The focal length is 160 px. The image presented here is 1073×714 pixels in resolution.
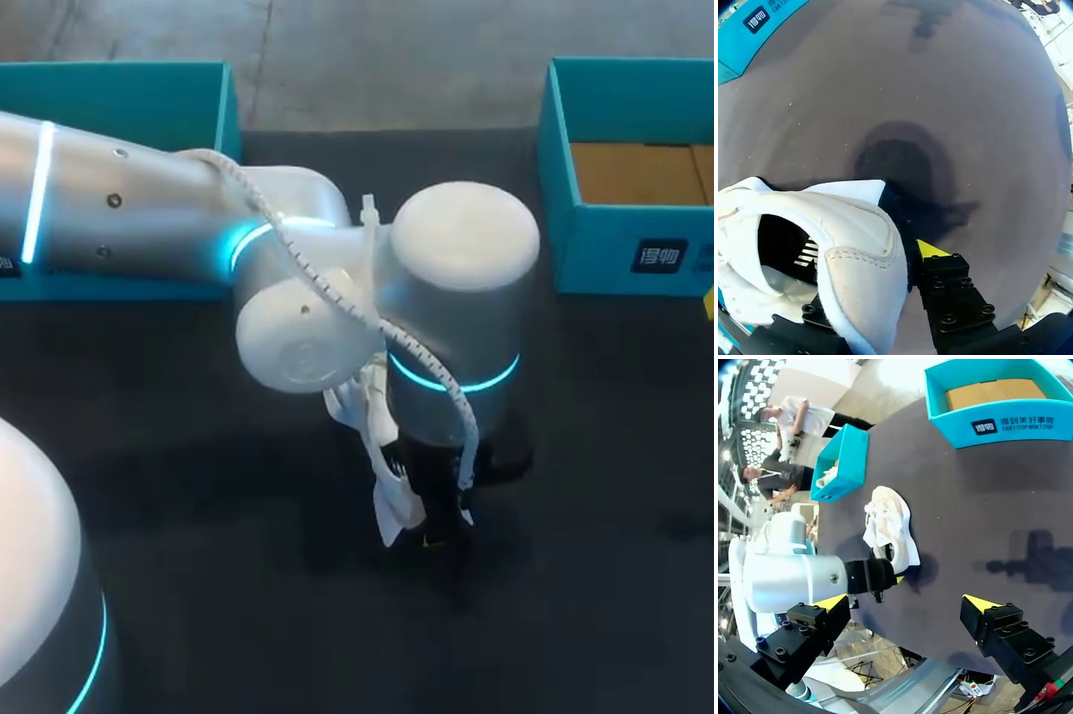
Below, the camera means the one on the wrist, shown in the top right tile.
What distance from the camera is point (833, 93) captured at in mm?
137

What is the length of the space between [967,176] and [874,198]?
0.292 feet

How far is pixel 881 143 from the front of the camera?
0.452ft

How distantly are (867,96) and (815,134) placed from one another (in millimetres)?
64

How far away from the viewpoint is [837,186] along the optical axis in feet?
0.388

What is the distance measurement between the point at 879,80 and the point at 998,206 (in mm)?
182

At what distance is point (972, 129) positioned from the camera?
14.0cm

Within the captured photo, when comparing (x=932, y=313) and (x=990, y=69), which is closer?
(x=932, y=313)

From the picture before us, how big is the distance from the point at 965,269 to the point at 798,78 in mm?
244

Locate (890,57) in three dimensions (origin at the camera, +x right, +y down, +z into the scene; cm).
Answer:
(-0.6, -13.6, 13.8)

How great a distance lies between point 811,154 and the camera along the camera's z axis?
5.37 inches

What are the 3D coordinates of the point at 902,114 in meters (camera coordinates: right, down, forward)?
(0.006, -0.059, 0.138)

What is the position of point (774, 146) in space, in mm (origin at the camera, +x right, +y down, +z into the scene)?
(-138, -36, 135)

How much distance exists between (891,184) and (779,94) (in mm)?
181

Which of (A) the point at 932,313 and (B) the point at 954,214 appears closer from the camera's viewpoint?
(A) the point at 932,313

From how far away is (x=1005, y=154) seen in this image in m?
0.141

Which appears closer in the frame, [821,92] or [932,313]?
[932,313]

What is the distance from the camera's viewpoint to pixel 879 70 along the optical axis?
138 millimetres

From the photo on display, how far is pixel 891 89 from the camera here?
0.454ft

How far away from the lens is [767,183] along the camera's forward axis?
0.135 meters

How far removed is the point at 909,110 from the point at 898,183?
0.069m
